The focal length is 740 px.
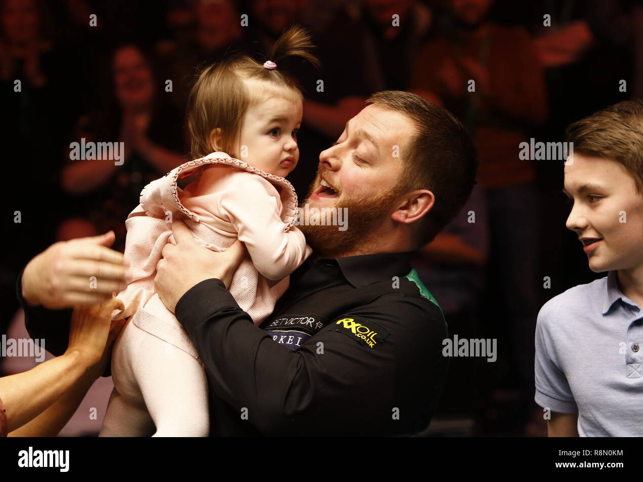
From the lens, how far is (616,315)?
1.93 meters

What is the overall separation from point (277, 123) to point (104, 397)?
154 centimetres

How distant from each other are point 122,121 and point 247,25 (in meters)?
0.73

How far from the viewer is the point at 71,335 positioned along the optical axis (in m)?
2.10

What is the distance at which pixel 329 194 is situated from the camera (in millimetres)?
2285

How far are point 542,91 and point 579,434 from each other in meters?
1.82

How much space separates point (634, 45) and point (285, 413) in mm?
2564

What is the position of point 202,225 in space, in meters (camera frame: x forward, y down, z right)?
(2.08, -0.04, -0.33)

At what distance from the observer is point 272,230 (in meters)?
1.98

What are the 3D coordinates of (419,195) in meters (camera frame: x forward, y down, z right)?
(2.26, -0.14, 0.30)

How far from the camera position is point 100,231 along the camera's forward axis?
11.0ft

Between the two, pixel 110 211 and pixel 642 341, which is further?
pixel 110 211

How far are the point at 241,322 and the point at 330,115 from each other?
1462 millimetres

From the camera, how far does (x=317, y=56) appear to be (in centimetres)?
312

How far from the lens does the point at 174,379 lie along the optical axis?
191cm

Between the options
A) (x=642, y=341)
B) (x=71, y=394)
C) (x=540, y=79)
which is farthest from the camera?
(x=540, y=79)

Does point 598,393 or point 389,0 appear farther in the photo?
point 389,0

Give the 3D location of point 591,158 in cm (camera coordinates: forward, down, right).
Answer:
(193, -22, 71)

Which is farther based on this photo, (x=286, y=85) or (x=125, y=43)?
(x=125, y=43)

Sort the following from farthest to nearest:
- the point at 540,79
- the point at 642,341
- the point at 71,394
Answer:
1. the point at 540,79
2. the point at 71,394
3. the point at 642,341

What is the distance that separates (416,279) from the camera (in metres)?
2.27

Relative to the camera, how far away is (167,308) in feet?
6.64

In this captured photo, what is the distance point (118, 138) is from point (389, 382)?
6.68ft
